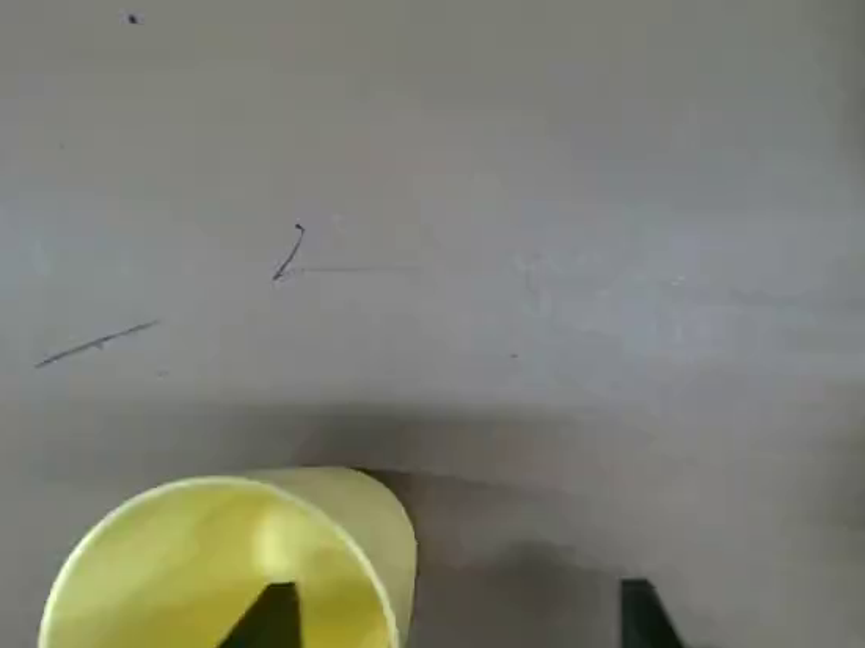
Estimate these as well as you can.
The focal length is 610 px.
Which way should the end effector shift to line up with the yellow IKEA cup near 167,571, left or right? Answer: Left, no doubt.
